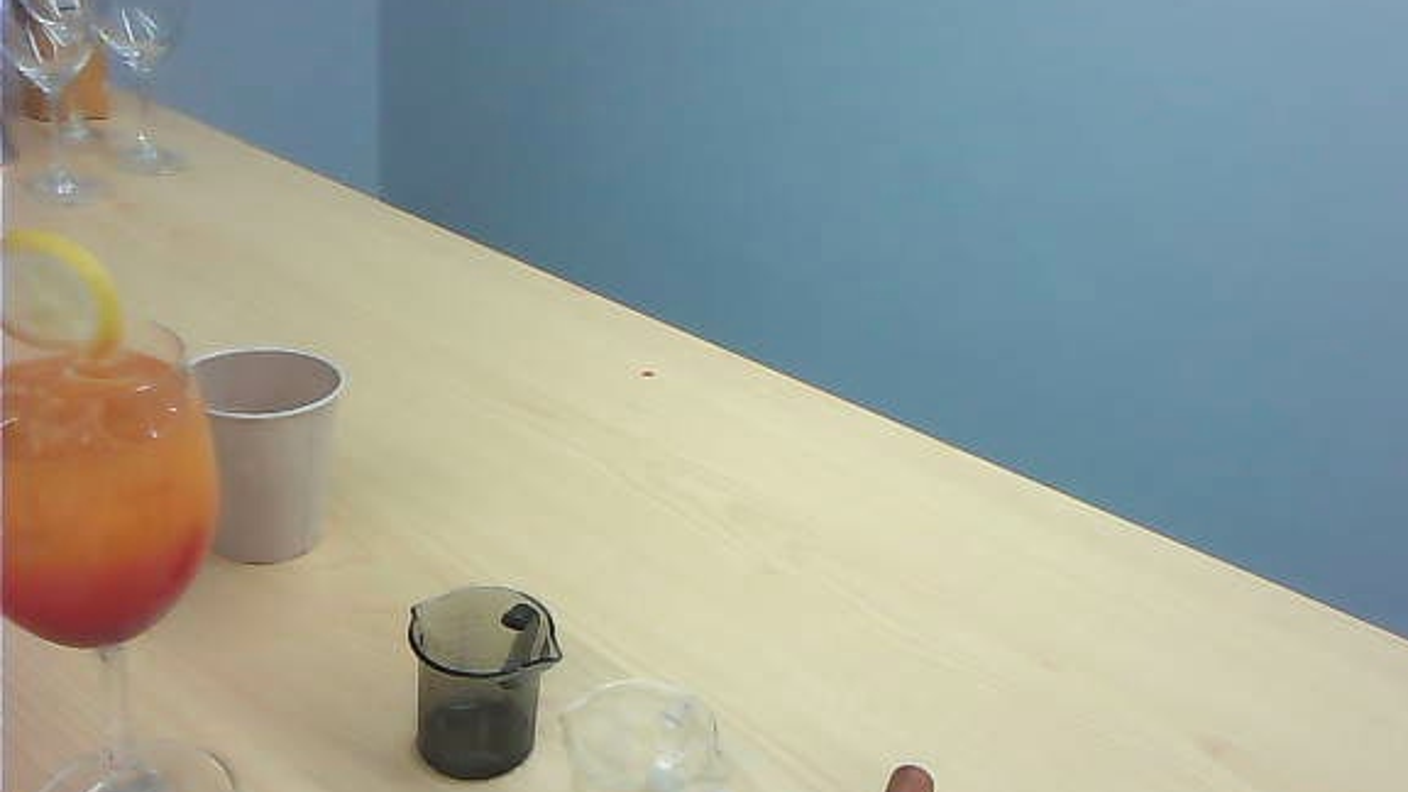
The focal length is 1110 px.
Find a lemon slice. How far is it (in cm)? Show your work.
Pixel: (62, 299)
Edge pixels: (62, 235), (62, 348)
Apparent size = 348 − 235 = 113 px
Actual size ≈ 3.7 cm
Distance from the camera = focal length × actual size / apparent size = 1110 × 3.7 / 113 = 36.3 cm
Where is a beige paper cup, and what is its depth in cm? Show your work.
Pixel: (270, 397)
Edge pixels: (265, 347), (293, 555)
Apparent size = √((293 − 265)² + (555 − 347)²) = 210 px
Actual size ≈ 11.0 cm
Distance from the camera = focal length × actual size / apparent size = 1110 × 11.0 / 210 = 58.1 cm
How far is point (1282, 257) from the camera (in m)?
1.54
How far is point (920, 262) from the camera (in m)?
1.81
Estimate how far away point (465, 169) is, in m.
2.28
